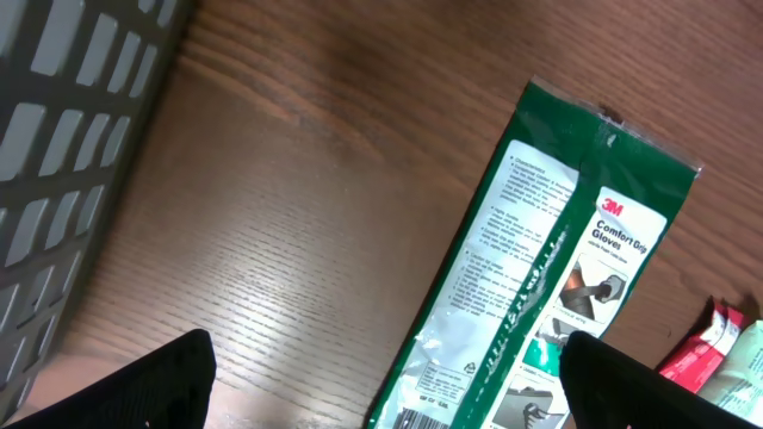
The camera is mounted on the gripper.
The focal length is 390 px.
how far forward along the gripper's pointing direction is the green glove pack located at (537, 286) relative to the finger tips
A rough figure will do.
6 in

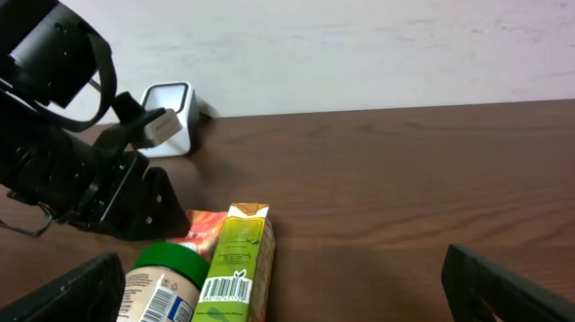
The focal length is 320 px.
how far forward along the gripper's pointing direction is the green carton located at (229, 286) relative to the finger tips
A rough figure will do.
4 in

